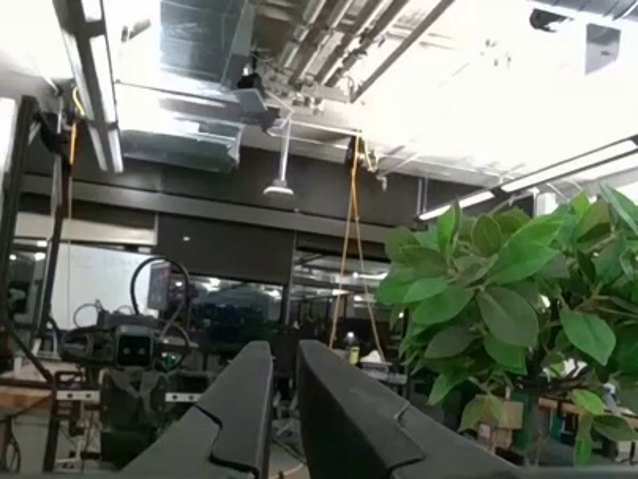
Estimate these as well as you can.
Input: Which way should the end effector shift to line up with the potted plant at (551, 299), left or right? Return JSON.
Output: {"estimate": "right"}
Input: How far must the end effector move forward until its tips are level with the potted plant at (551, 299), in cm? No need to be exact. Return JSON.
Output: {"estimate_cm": 22}
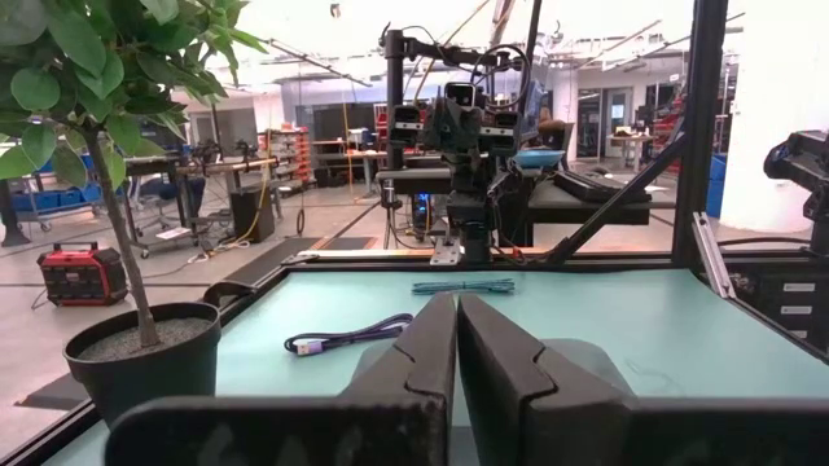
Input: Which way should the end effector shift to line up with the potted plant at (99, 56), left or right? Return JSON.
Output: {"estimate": "left"}
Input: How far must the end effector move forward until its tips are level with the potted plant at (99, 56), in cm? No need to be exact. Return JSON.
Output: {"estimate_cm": 18}
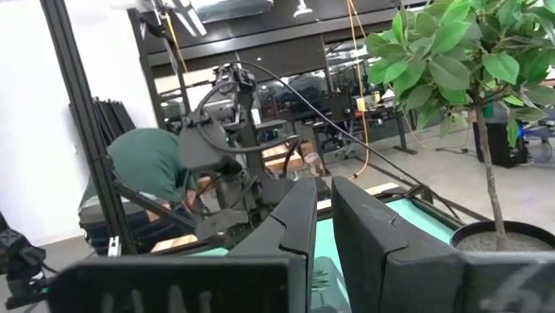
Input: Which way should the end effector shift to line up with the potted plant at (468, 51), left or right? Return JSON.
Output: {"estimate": "right"}
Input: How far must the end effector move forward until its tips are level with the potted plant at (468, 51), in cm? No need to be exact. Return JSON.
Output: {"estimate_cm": 23}
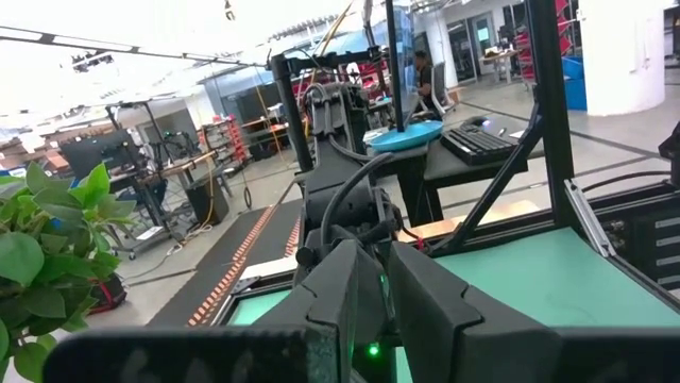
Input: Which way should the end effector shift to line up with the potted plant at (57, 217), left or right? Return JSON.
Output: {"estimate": "left"}
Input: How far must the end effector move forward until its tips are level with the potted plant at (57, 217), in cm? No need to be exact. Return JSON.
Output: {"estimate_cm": 16}
